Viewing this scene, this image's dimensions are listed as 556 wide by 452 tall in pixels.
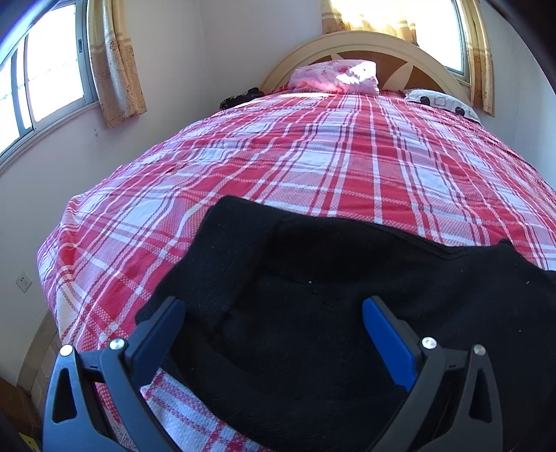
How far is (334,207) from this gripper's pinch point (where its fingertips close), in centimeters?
9.9

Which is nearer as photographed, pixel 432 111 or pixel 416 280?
pixel 416 280

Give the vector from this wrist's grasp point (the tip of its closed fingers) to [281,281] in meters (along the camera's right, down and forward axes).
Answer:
(0.006, -0.009, -0.009)

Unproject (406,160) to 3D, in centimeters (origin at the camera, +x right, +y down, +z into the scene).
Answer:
(19.9, -11.3, 25.3)

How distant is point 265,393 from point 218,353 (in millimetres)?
32

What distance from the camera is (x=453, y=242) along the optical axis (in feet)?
0.434

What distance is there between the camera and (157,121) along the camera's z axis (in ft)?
3.872

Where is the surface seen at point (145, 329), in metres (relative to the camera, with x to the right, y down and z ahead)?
(-0.054, 0.039, 0.073)

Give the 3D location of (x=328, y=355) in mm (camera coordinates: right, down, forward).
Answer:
(29, 60, 93)

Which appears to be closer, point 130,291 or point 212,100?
point 130,291

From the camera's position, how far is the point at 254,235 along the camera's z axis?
0.129m

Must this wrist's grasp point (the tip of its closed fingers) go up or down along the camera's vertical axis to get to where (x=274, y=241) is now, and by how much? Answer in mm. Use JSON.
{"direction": "up", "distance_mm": 32}

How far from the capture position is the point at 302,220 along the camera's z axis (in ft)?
0.426

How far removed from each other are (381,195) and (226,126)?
425 mm

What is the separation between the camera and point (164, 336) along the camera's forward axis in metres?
0.082

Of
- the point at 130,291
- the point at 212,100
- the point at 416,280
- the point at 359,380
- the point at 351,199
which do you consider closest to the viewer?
the point at 359,380

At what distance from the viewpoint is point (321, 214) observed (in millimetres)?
178

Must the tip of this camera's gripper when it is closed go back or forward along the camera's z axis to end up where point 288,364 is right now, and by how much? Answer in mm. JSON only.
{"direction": "back", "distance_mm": 39}

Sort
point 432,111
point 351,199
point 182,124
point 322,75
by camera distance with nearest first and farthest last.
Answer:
point 351,199, point 432,111, point 322,75, point 182,124

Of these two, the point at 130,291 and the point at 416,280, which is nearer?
the point at 416,280

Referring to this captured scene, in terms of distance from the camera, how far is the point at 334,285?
118mm

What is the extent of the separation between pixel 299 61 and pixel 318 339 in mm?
1864

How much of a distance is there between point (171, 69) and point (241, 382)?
1849 mm

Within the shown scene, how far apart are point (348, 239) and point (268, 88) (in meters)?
1.863

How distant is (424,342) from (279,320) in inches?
2.92

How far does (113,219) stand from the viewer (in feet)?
0.710

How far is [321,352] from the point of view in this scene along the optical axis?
0.095 metres
